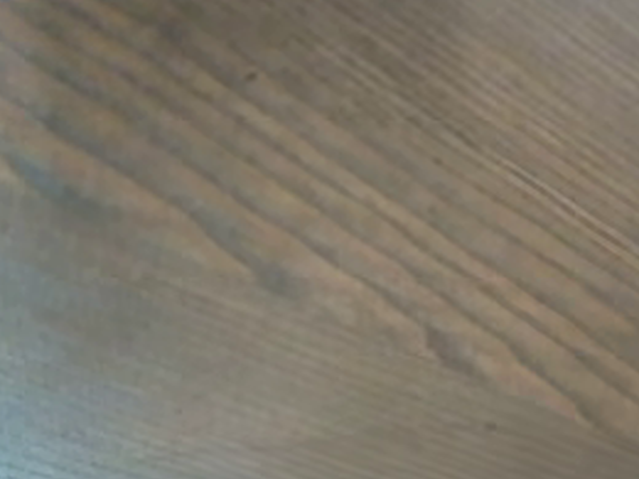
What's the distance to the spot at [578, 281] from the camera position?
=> ~14.4 inches
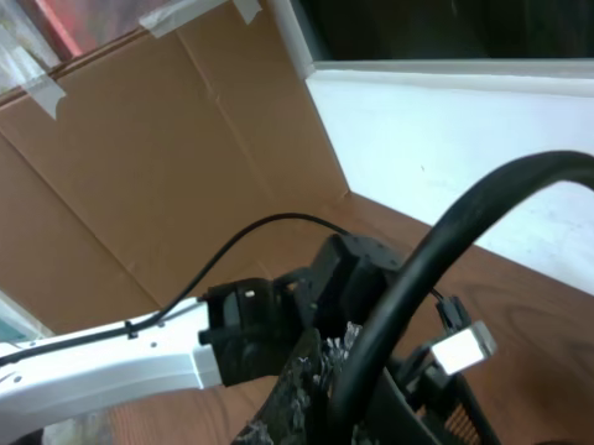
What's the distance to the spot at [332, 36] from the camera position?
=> ~35.4 inches
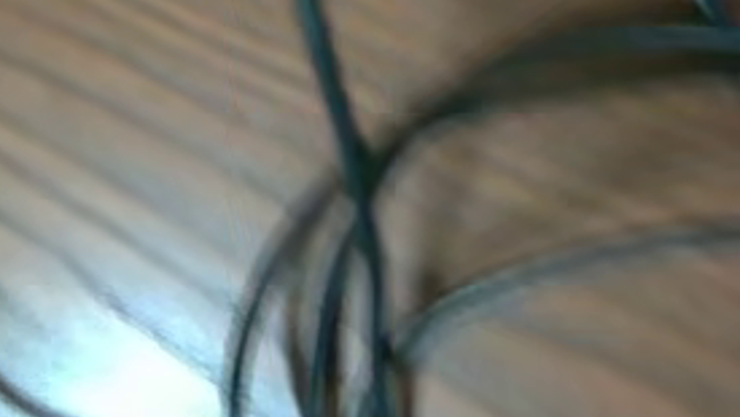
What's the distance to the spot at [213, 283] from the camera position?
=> ~8.7 inches
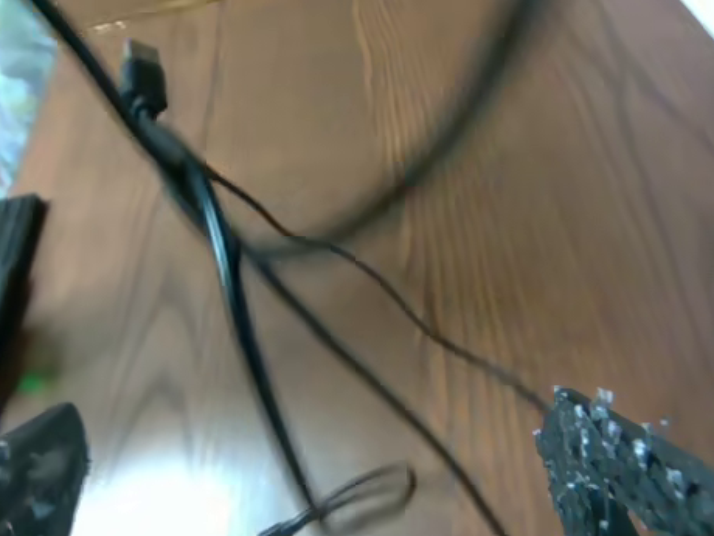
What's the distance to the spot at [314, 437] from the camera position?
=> ~15.0 inches
